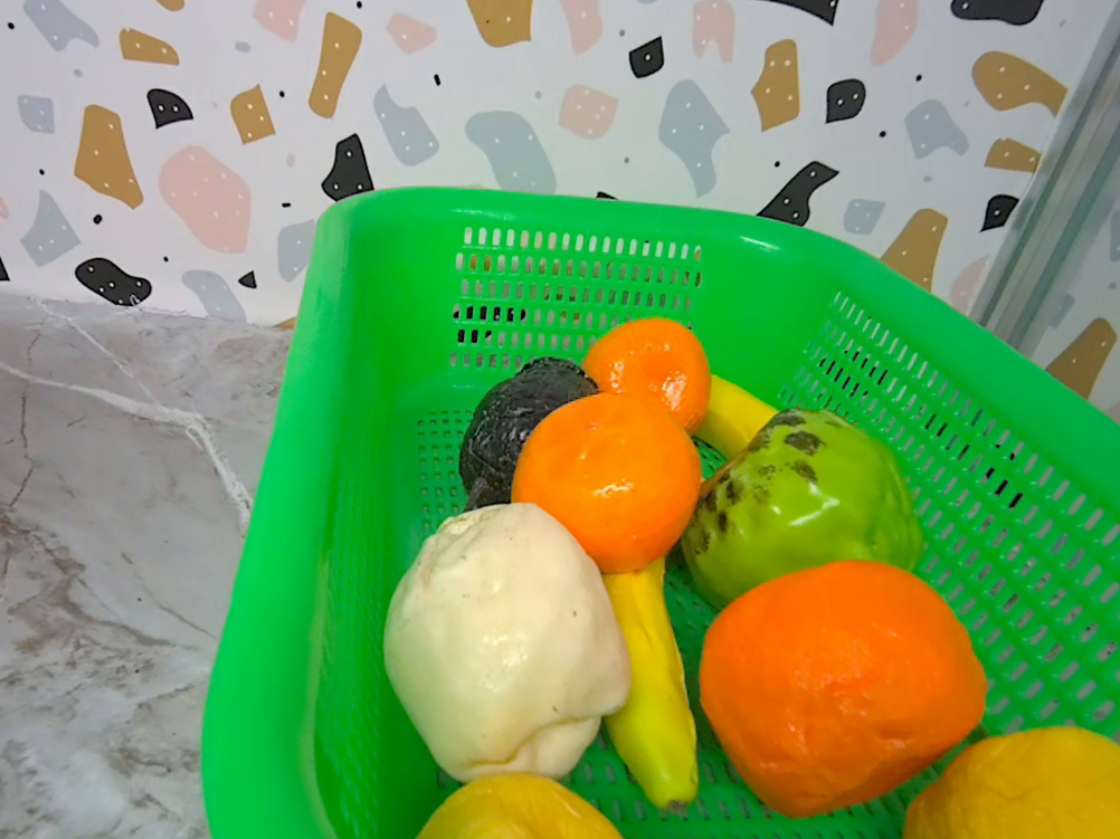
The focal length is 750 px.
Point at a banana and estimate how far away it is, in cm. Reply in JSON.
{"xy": [651, 733], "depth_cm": 21.7}
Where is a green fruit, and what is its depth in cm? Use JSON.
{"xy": [807, 504], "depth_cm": 24.0}
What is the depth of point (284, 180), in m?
0.456
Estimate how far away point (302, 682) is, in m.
0.139
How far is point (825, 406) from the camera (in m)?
0.360
